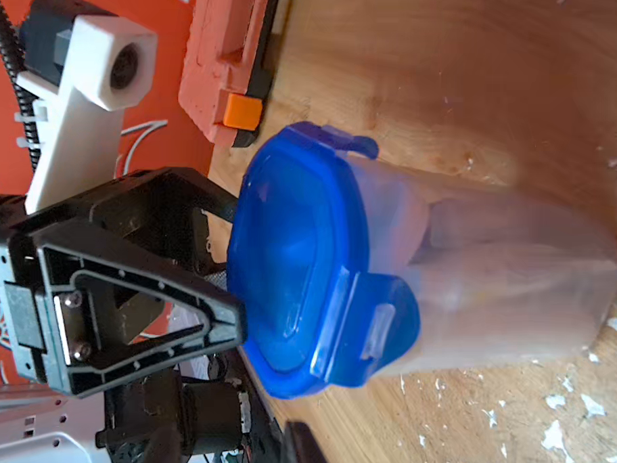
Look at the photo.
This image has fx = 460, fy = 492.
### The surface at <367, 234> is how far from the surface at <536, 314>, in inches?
The surface at <367, 234> lies at a distance from the surface at <536, 314> of about 3.6 inches.

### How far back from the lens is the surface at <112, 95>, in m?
Along the camera's viewing axis, the surface at <112, 95> is 0.173 meters out.

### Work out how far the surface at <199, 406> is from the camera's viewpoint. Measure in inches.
Relative to the camera, the surface at <199, 406> sits at a depth of 17.8 inches.

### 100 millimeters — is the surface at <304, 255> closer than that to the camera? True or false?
False

